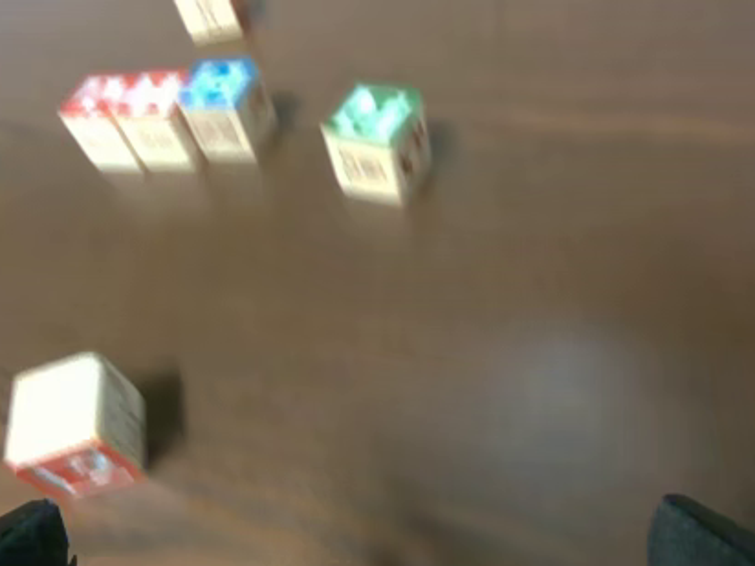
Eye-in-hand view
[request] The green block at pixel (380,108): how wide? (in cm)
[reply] 3.0 cm
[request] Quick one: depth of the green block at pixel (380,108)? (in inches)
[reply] 8.9 in
